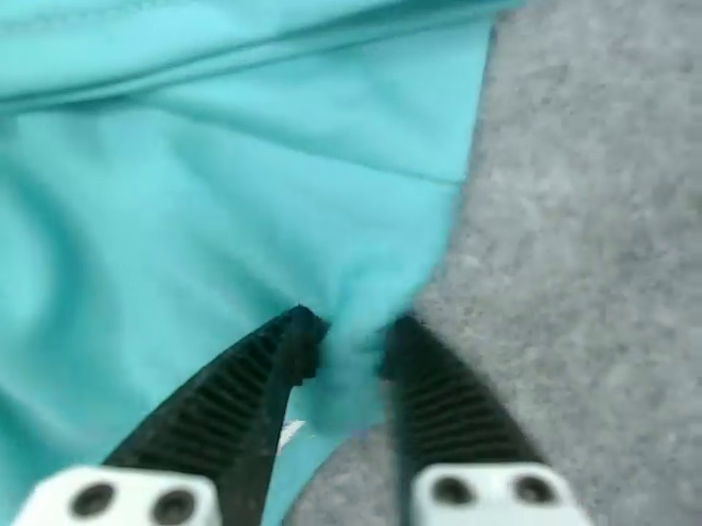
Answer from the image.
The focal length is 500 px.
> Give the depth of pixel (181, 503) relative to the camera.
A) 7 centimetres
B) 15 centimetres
A) 7 centimetres
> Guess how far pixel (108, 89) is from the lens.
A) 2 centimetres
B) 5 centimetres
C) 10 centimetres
C) 10 centimetres
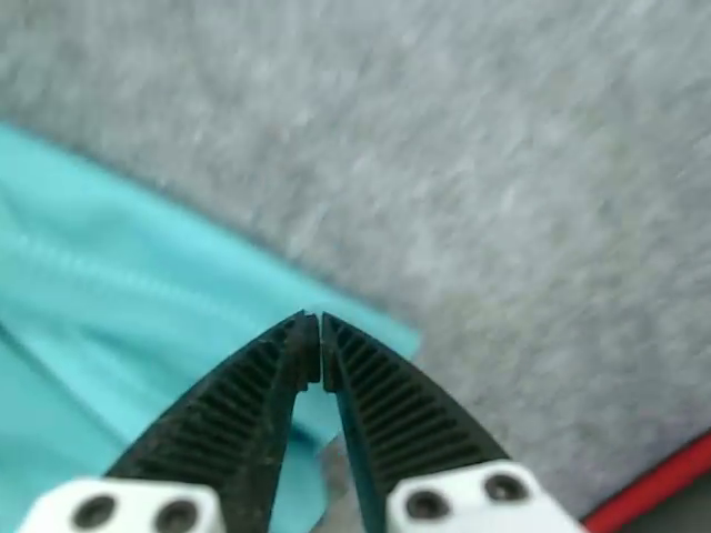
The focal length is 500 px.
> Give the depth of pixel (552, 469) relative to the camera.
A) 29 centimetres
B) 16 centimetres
B) 16 centimetres
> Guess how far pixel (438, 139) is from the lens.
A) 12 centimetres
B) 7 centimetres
A) 12 centimetres
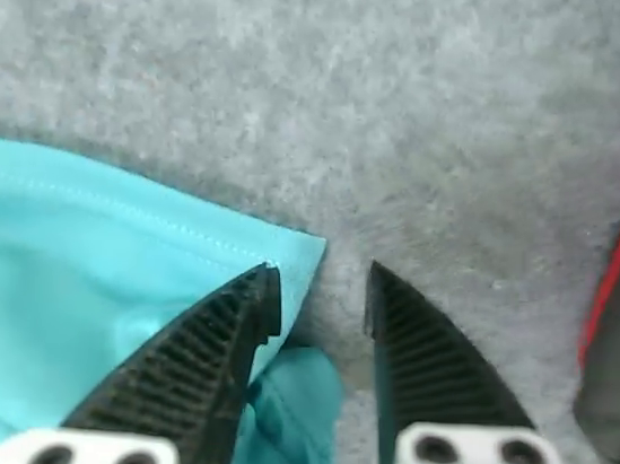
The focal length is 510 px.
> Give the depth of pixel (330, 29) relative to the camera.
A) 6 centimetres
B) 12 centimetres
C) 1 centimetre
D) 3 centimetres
B) 12 centimetres
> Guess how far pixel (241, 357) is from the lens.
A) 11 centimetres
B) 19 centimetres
A) 11 centimetres
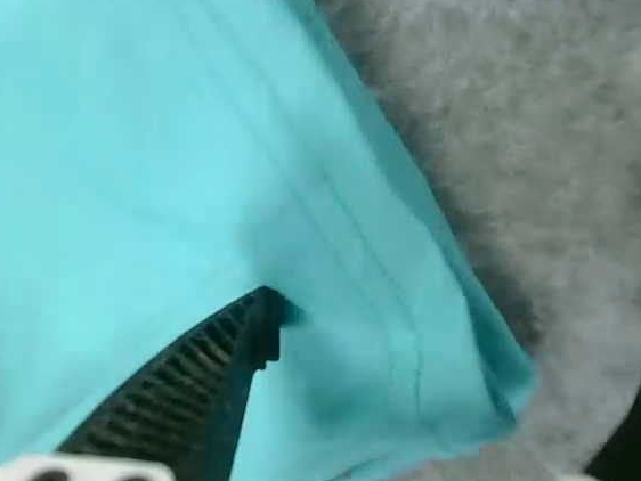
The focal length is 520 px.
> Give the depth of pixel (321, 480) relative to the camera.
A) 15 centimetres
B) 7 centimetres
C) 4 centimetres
A) 15 centimetres
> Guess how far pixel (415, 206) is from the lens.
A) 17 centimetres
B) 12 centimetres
B) 12 centimetres
